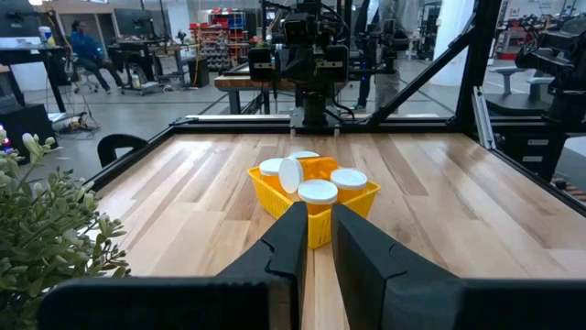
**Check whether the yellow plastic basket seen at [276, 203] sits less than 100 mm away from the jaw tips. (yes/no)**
no

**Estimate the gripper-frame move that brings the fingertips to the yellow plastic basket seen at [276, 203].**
Go 34 mm left, 112 mm down and 235 mm forward.

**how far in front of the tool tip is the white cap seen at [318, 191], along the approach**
It's 211 mm.

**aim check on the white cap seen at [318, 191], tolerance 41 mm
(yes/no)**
no

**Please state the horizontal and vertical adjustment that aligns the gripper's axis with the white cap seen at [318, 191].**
The in-plane displacement from the gripper axis to the white cap seen at [318, 191] amounts to 15 mm right and 85 mm down.

